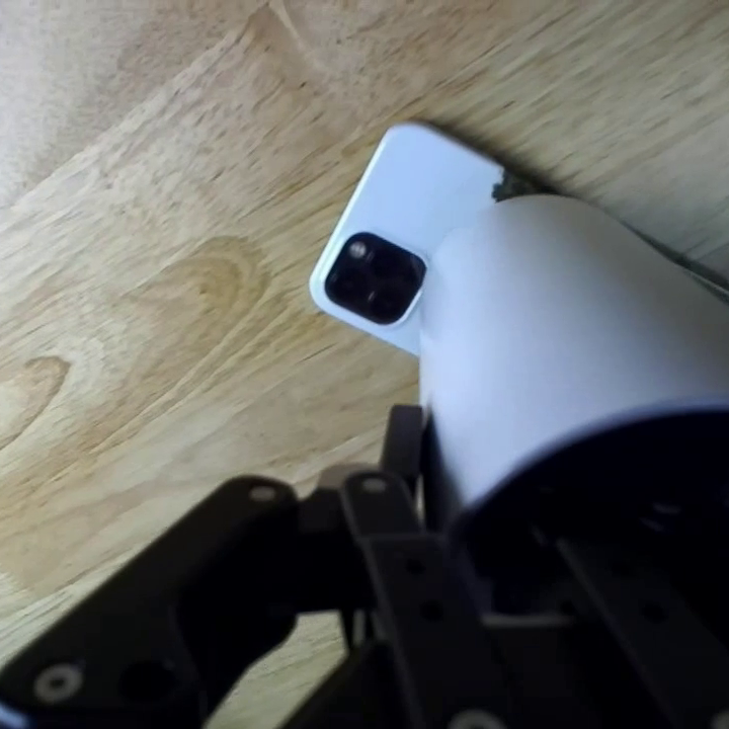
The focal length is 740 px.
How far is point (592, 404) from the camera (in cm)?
12.0
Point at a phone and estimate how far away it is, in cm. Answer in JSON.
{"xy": [429, 180], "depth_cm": 24.7}
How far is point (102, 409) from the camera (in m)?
0.314
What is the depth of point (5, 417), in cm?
32.1
